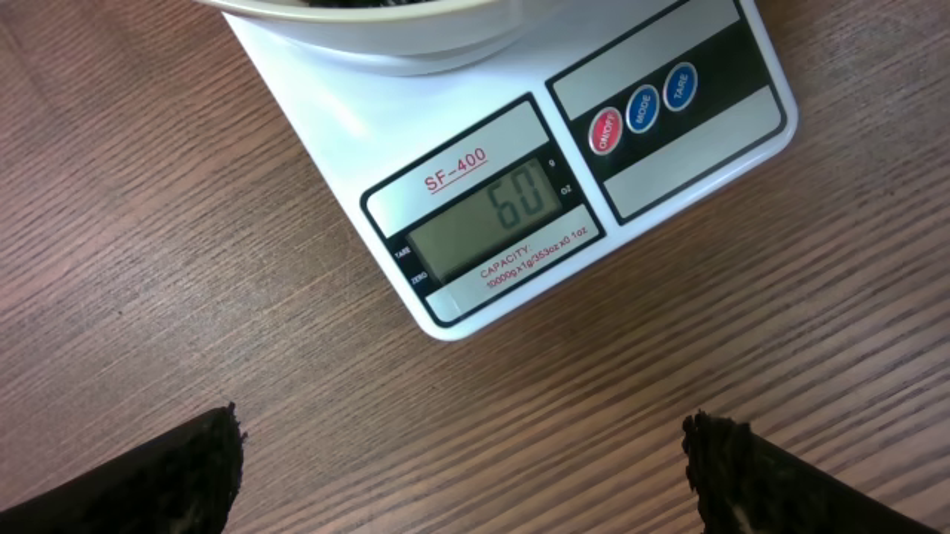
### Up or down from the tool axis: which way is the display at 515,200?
Up

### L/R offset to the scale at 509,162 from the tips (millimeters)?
Right 12 millimeters

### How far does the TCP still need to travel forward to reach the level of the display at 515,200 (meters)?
0.086 meters

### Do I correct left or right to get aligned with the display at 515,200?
Right

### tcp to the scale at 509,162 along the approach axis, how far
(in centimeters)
9.0 centimeters

